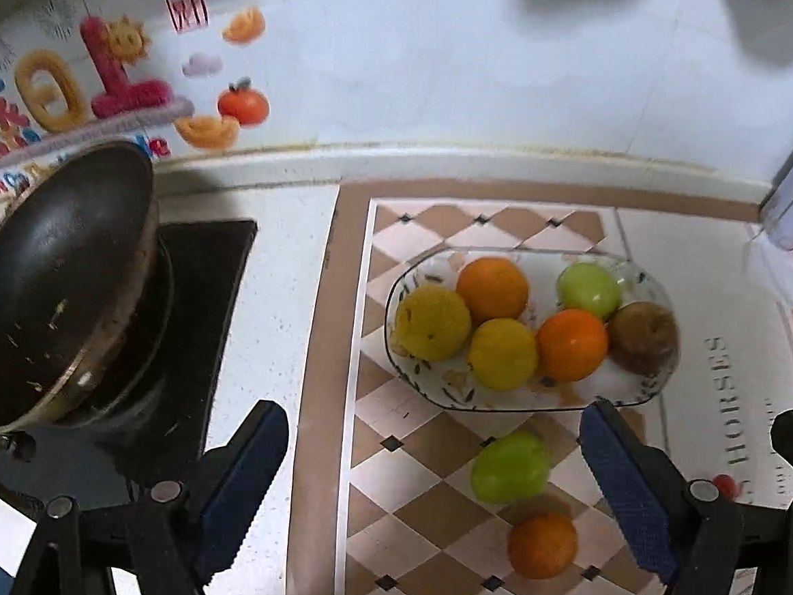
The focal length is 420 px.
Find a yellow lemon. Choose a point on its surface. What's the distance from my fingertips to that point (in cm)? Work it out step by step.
Where the fingertips would meet: pixel (430, 397), depth ≈ 13.1 cm
Yellow lemon: pixel (502, 359), depth ≈ 30.7 cm
Forward = object depth - fingertip depth = 30.7 - 13.1 = 17.6 cm
Right of the fingertips ≈ 5.3 cm
Down from the fingertips ≈ 1.8 cm
Straight-line distance = sqrt(forward^2 + right^2 + down^2) = sqrt(17.6^2 + 5.3^2 + 1.8^2) = 18.5 cm
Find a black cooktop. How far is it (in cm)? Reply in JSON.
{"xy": [101, 467], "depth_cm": 29.1}
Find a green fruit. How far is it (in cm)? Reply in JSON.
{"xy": [510, 469], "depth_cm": 27.5}
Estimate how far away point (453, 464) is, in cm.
32.0
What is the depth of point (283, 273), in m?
0.41
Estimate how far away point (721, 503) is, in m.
0.06
